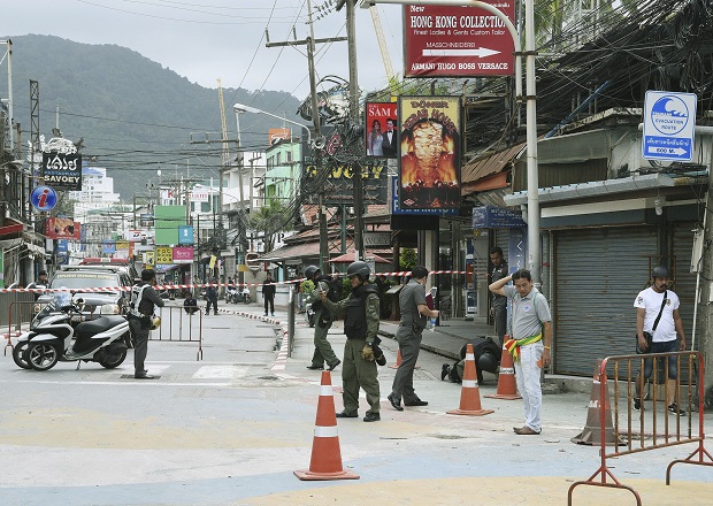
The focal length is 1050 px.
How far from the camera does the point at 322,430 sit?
9117mm

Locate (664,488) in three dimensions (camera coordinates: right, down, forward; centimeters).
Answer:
(257, 197, 877)

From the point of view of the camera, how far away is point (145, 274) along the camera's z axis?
1792 centimetres

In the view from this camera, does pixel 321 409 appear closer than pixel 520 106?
Yes

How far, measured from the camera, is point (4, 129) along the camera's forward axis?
142 feet

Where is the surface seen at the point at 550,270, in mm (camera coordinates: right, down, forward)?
(3194, 294, 17297)

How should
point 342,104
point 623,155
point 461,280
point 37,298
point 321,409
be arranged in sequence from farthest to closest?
point 342,104 > point 461,280 > point 37,298 > point 623,155 > point 321,409

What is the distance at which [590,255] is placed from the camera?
16.5 meters

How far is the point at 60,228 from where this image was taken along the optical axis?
64.1 meters

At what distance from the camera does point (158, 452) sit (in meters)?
10.4

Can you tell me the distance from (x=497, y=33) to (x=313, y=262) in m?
36.5

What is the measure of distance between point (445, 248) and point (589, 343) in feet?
69.4

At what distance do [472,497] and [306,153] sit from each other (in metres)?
69.2

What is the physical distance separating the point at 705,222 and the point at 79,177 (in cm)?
4230

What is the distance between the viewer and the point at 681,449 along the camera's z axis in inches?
431

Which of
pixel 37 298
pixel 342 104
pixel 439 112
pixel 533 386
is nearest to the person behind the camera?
pixel 533 386

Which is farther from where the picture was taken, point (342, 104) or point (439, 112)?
point (342, 104)

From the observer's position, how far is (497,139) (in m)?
23.3

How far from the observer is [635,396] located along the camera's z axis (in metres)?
14.0

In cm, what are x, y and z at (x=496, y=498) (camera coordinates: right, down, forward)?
(111, 195, 833)

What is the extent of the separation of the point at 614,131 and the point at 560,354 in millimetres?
3775

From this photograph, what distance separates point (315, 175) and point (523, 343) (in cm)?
3098

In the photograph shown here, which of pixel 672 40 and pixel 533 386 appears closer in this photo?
pixel 533 386
